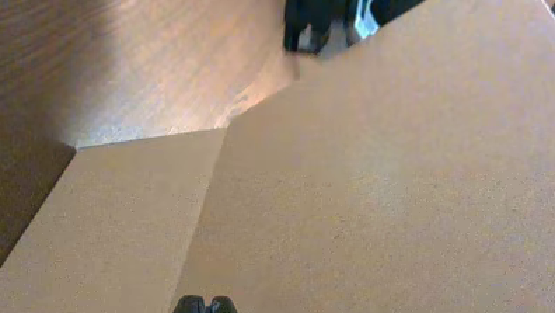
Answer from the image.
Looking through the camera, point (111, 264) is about 17.3 centimeters away.
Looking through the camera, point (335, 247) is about 12.8 centimeters away.
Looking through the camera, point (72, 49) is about 26.7 centimeters away.
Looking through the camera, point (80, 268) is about 17.8 centimeters away.
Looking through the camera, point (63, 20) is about 26.1 centimeters away.
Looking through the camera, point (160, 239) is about 17.2 centimeters away.
